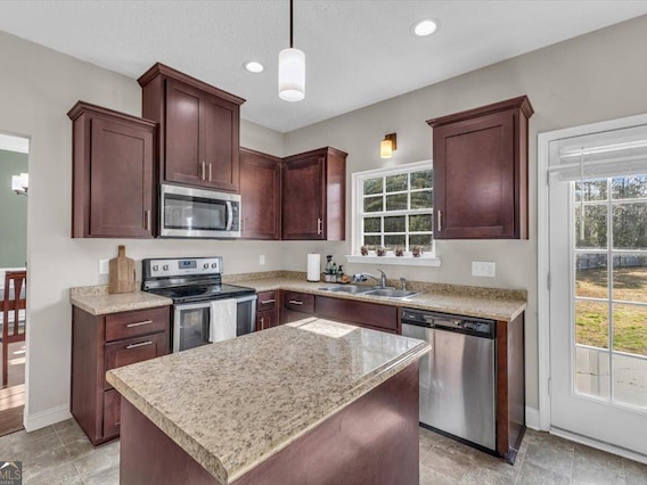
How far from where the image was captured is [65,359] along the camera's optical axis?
2.55 metres

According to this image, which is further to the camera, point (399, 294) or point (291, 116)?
point (291, 116)

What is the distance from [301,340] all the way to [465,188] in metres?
1.80

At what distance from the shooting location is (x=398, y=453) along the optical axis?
1.27m

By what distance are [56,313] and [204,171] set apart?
1.57 meters

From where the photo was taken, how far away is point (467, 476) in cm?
200

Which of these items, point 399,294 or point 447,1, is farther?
point 399,294

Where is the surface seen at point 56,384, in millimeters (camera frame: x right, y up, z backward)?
(-2018, -1069, -2504)

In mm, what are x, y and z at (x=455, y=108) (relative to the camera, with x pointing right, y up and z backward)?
(1128, 1151, -2937)

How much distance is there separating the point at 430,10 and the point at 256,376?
7.56 feet

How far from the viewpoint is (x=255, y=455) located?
668mm

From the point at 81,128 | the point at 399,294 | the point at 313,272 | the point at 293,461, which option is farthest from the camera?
the point at 313,272

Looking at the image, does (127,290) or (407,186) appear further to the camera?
(407,186)

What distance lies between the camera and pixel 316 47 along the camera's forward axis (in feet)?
8.10

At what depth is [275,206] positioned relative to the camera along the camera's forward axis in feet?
12.4

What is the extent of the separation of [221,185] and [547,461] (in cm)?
313

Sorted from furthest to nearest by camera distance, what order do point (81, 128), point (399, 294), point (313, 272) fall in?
point (313, 272), point (399, 294), point (81, 128)

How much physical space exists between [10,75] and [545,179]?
3.85m

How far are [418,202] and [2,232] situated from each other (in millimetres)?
5592

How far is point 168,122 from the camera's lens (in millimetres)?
2687

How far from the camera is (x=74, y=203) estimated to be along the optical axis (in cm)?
251

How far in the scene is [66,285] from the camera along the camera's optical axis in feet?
8.32

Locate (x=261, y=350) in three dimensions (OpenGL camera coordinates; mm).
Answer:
(-241, -416, -1302)
